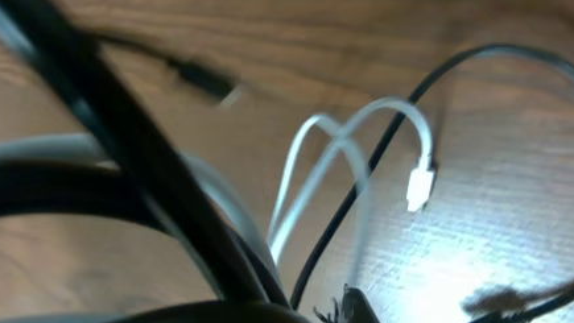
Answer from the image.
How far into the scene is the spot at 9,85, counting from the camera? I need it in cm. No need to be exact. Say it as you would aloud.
forty-eight centimetres
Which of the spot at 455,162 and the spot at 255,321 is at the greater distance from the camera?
the spot at 455,162
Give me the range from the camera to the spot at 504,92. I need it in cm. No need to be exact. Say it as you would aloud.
nineteen centimetres
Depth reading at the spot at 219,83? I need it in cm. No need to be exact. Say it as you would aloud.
twenty-nine centimetres
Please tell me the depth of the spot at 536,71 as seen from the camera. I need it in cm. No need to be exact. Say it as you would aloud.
eighteen centimetres
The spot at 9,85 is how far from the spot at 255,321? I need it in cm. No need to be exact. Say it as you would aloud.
fifty-two centimetres
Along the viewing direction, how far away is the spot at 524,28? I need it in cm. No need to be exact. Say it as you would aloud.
eighteen centimetres
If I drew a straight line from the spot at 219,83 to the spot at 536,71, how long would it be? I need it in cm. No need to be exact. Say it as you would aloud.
nineteen centimetres
